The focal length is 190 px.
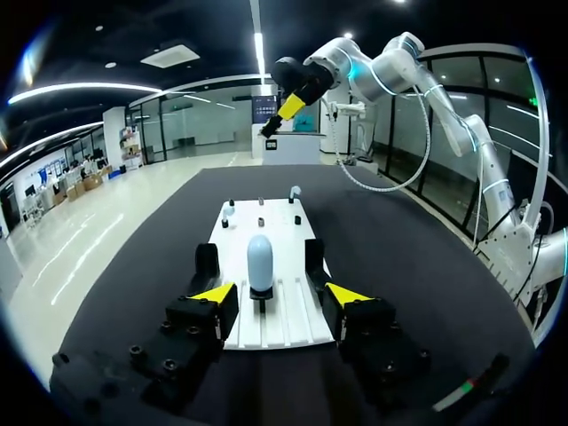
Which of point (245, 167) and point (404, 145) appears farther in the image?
point (404, 145)

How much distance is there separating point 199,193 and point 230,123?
4.561 metres

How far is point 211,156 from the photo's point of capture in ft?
13.941

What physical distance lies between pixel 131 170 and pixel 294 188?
6.295 metres

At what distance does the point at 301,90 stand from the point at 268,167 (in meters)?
0.439

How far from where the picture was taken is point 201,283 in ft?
0.507

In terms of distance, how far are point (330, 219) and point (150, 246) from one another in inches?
12.69

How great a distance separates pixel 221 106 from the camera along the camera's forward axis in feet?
13.146

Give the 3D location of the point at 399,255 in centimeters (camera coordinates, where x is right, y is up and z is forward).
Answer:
(16.8, -5.8, 23.7)

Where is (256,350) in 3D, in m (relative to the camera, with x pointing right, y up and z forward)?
(-0.025, -0.114, 0.128)

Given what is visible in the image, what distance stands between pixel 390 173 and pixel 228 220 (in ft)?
11.351

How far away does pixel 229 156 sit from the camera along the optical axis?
411.3cm

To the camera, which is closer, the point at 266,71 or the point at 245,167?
the point at 245,167

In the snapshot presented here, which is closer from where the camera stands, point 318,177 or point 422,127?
point 318,177

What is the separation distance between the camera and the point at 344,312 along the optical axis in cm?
7.3

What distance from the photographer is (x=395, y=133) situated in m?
2.734

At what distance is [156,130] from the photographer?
405.4cm

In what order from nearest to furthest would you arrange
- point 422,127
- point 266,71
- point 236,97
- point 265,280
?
1. point 265,280
2. point 422,127
3. point 266,71
4. point 236,97

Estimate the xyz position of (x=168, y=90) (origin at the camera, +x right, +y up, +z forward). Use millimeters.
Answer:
(-3348, 3563, 3577)

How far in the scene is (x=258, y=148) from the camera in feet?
12.443

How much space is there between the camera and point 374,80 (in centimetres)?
29.2

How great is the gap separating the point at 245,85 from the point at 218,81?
2.472 ft

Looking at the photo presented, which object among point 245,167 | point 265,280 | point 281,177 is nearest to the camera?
point 265,280
